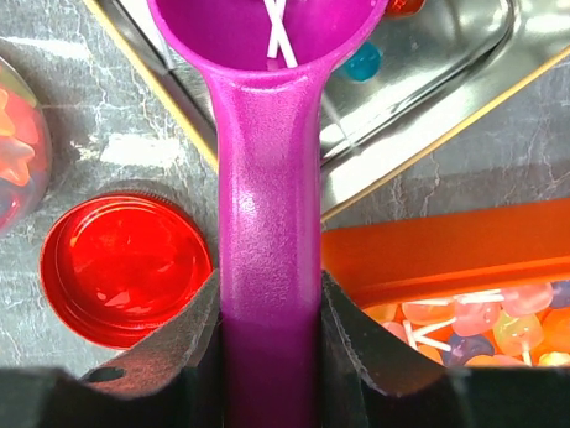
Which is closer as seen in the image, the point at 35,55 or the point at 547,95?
the point at 35,55

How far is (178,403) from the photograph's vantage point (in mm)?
62

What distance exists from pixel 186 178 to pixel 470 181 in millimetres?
115

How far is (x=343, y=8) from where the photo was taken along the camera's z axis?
0.396ft

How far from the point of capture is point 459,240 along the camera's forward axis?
18.0 cm

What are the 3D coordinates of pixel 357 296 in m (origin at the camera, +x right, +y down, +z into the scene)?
(0.024, 0.027, 0.157)

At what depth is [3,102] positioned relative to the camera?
0.143 meters

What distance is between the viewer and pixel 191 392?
2.72 inches

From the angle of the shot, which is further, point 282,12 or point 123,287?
point 123,287

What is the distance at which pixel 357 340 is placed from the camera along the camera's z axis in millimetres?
93

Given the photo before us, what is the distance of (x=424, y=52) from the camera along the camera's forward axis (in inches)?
7.10

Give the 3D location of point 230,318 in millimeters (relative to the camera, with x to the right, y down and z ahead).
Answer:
(-12, 24, 110)

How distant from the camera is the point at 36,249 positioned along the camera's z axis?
19.1 centimetres

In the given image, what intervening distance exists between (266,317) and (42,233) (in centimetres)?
12.3

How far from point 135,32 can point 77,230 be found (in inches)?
3.05

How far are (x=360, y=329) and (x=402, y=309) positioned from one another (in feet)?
0.374

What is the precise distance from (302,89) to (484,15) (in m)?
0.114

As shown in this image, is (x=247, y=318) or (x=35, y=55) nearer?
(x=247, y=318)

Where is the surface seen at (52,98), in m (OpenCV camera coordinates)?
(-0.084, -0.042, 0.173)

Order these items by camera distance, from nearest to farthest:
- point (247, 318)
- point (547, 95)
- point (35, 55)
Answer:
point (247, 318) < point (35, 55) < point (547, 95)

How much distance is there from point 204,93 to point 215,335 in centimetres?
10.6

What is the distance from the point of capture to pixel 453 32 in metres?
0.179

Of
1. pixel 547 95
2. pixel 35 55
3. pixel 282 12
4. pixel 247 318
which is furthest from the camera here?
pixel 547 95
